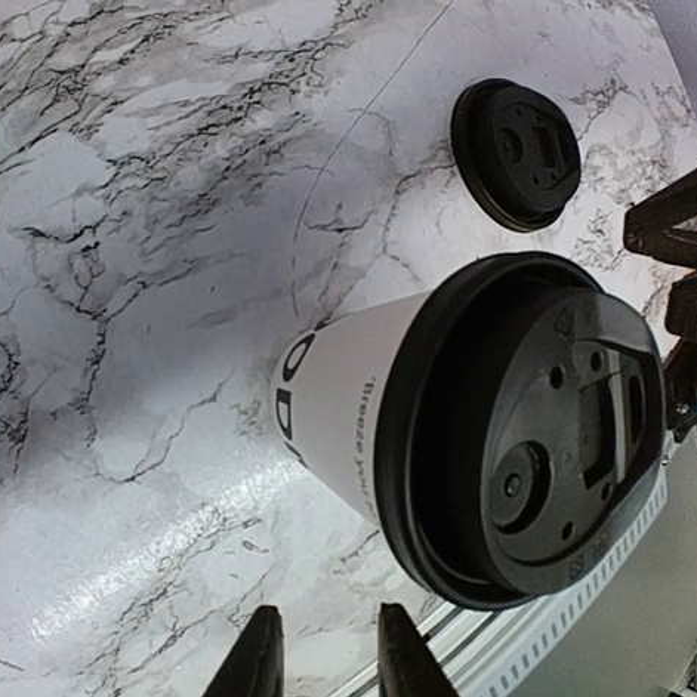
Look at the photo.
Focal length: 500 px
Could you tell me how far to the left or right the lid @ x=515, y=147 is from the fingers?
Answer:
9.8cm to the right.
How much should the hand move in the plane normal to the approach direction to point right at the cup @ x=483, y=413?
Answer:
2.7cm to the right and 4.3cm up.
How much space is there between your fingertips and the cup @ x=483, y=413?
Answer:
5.2cm.
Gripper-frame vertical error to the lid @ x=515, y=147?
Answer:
9.4cm up.
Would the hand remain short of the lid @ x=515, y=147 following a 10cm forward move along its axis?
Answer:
Yes.
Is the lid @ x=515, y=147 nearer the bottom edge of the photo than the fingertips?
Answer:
No.
